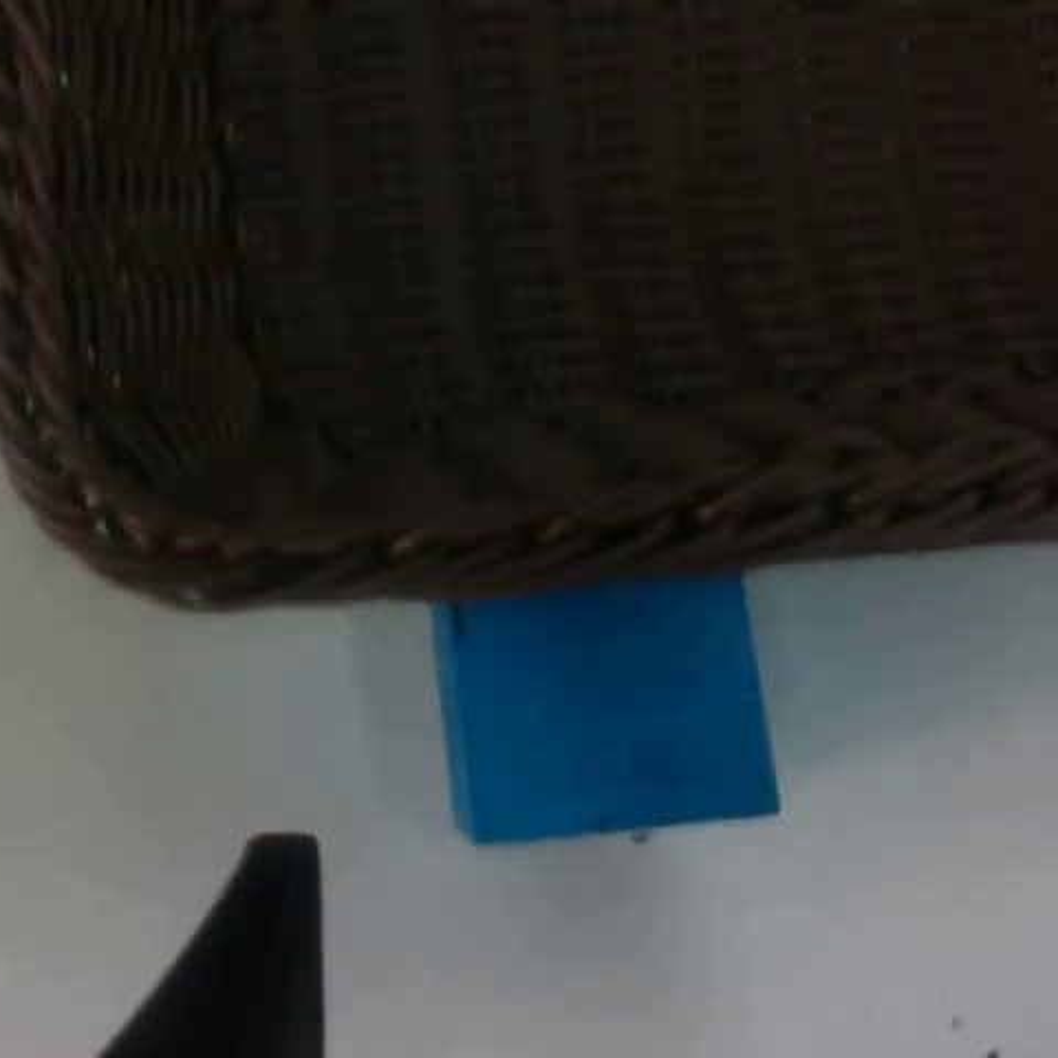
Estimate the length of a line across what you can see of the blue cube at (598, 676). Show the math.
True span ≈ 3.9 cm
Edges: (586, 586), (619, 831)
Span in pixels = √((619 - 586)² + (831 - 586)²) = 247 px
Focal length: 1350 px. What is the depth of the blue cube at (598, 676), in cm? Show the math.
Depth = focal length × true span / span in pixels = 1350 × 3.9 / 247 = 21.3 cm
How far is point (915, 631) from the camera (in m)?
0.270
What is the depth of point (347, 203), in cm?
27.2
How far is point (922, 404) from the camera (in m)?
0.253
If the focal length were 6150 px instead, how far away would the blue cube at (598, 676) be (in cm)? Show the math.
Depth = focal length × true span / span in pixels = 6150 × 3.9 / 247 = 97.1 cm
